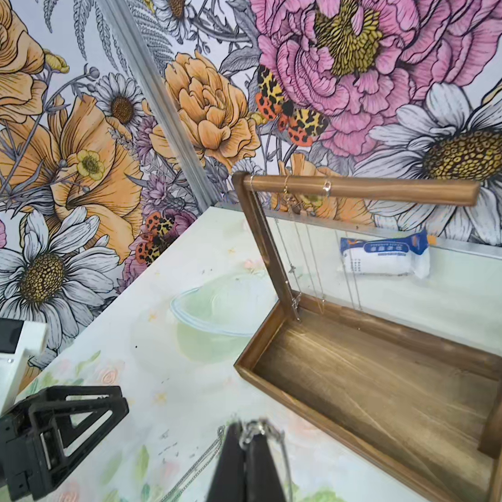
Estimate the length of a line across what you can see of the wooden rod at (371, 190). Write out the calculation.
Actual span ≈ 21.5 cm
Opposite edges: (245, 187), (477, 193)
Span in the image = sqrt((477 - 245)^2 + (193 - 187)^2) = 232 px
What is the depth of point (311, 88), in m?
0.504
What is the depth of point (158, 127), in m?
0.783
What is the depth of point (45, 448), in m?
0.255
